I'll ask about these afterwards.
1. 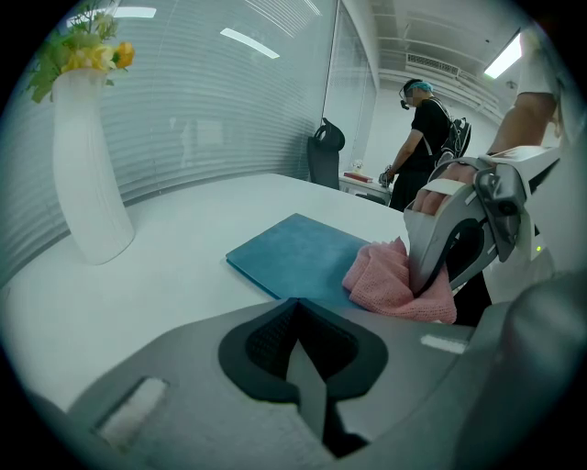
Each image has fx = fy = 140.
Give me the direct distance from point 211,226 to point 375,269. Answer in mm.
243
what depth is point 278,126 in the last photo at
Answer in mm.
575
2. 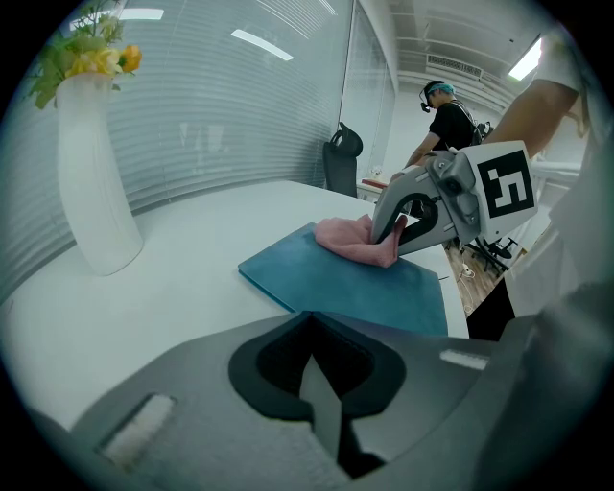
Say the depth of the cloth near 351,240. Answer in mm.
184
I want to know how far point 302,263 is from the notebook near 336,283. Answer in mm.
46
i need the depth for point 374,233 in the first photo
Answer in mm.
260
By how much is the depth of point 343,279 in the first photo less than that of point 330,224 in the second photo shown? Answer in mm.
62
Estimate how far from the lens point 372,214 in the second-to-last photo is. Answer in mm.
354
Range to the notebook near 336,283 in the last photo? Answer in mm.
152
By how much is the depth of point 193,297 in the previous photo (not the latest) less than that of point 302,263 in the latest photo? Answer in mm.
63
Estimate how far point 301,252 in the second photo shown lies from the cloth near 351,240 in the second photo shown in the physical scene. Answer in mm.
67
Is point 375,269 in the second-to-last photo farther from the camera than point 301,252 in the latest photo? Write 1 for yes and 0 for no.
0
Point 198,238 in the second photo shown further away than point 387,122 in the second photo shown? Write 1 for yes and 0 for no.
0
